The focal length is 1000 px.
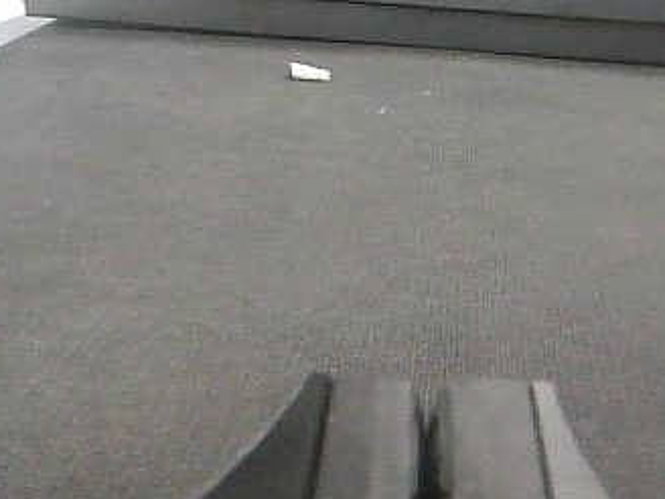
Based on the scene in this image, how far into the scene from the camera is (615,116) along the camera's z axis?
0.796 m

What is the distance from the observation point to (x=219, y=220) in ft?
1.849

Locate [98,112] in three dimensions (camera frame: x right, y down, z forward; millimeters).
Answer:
(-171, -101, 749)

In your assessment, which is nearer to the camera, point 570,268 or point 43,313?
point 43,313

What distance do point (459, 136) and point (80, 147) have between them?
0.263 metres

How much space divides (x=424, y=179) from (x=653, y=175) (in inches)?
6.34

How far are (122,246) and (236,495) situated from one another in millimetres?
448

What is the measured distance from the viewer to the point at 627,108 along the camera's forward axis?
0.818m

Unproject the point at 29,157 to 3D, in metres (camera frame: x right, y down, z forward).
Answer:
(-0.191, -0.059, 0.651)

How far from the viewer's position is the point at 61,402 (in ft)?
1.283

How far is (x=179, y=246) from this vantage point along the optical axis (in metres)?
0.529

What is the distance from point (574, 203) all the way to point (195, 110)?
0.304 m

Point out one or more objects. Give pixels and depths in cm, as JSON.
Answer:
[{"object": "small white scrap", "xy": [311, 72], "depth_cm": 85.6}]

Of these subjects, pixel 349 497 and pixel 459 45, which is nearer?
pixel 349 497

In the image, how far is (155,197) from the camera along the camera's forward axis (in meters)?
0.591

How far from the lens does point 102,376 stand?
16.12 inches

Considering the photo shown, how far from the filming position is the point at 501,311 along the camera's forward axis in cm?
47.2

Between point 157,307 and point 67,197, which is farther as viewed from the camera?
point 67,197
